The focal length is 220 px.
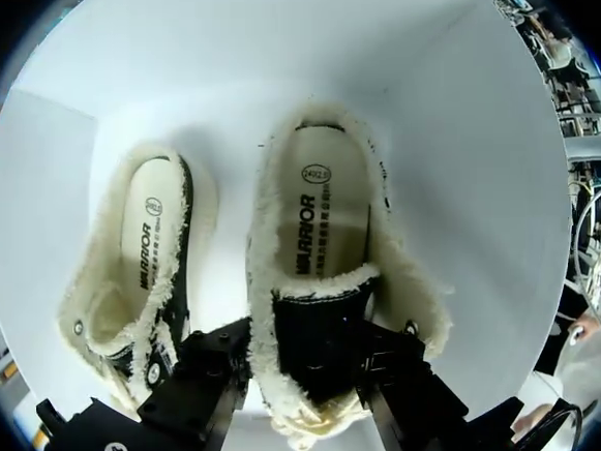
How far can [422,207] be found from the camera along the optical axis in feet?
0.427

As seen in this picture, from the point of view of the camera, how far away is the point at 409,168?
5.67 inches

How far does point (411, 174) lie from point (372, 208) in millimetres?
60

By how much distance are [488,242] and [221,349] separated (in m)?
0.128

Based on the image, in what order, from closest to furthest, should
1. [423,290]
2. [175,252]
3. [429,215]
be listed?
1. [423,290]
2. [175,252]
3. [429,215]

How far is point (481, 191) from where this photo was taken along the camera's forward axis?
0.081 meters

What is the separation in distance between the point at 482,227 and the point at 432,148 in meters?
0.062

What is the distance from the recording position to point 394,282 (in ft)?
0.309

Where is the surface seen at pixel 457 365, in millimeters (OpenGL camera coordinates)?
(88, -76, -79)

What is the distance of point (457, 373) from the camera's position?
0.250 feet

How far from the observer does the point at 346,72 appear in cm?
14.8

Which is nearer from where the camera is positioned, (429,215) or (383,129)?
(429,215)

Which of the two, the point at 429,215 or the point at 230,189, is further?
the point at 230,189

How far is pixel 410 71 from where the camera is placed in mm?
117

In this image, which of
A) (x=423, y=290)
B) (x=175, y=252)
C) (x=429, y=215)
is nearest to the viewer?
(x=423, y=290)

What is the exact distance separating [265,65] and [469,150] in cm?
16.0

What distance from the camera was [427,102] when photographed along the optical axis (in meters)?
0.113

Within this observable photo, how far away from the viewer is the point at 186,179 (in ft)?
0.371

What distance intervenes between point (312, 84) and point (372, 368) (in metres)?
0.191

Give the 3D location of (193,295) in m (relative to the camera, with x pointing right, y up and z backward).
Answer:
(-0.086, -0.055, -0.155)

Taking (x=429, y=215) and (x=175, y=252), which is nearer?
(x=175, y=252)

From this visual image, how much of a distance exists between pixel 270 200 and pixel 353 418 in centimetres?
13.3

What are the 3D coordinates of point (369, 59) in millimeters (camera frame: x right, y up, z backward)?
(54, 133, -130)
